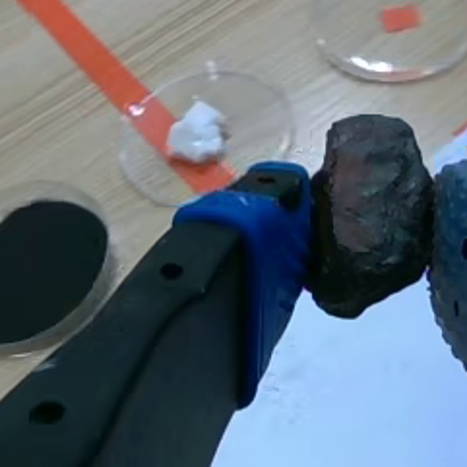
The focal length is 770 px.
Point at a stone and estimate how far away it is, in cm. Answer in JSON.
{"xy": [371, 185], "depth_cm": 11.9}
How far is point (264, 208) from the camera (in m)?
0.115
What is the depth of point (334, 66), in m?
0.414
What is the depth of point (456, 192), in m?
0.119
